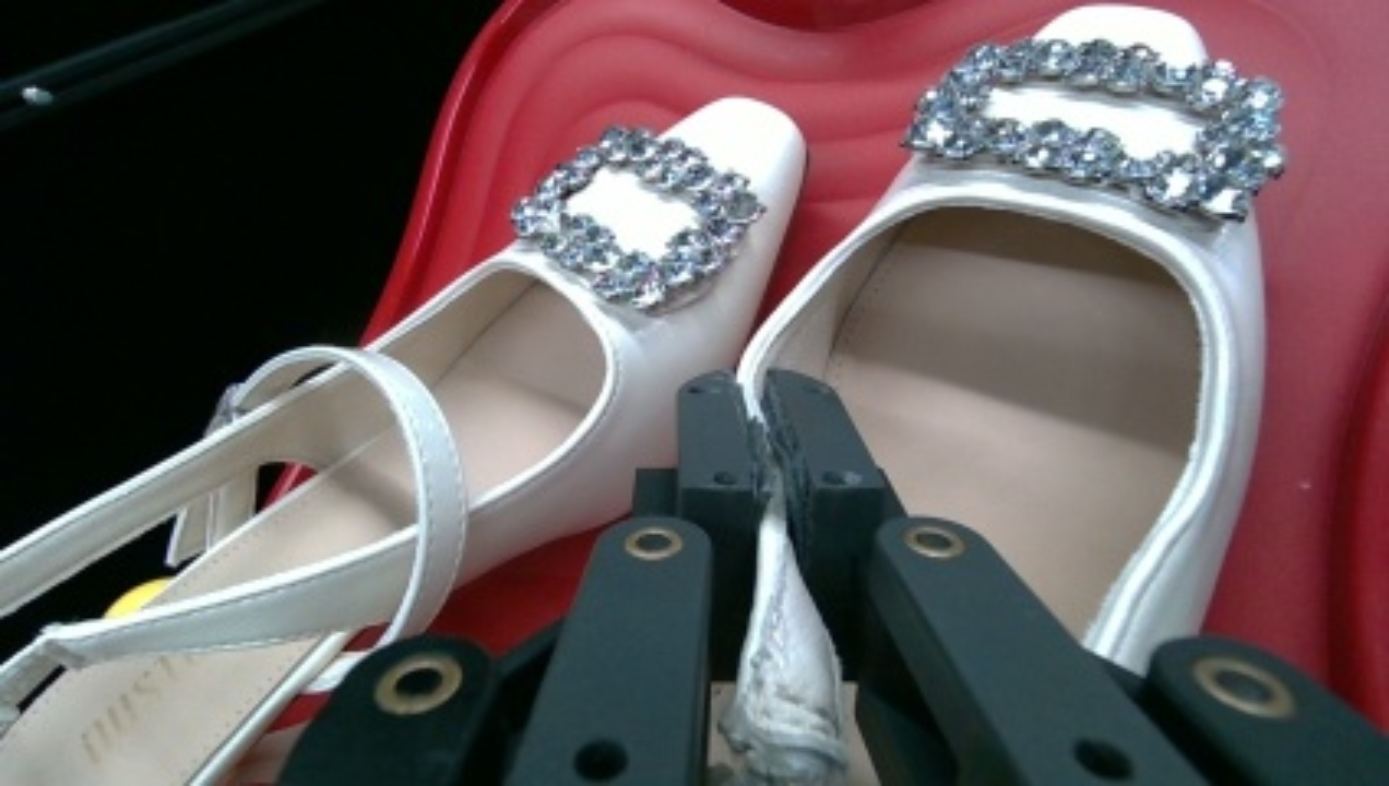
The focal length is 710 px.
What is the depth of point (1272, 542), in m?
0.122
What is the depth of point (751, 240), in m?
0.155
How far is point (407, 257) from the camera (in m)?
0.239
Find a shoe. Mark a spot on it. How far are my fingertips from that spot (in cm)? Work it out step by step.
Where the fingertips would meet: at (749, 434), depth ≈ 11.2 cm
Shoe: at (529, 374), depth ≈ 18.0 cm
Forward = object depth - fingertip depth = 18.0 - 11.2 = 6.8 cm
Right of the fingertips ≈ -5.0 cm
Down from the fingertips ≈ -1.1 cm
Straight-line distance = sqrt(forward^2 + right^2 + down^2) = sqrt(6.8^2 + (-5.0)^2 + (-1.1)^2) = 8.5 cm
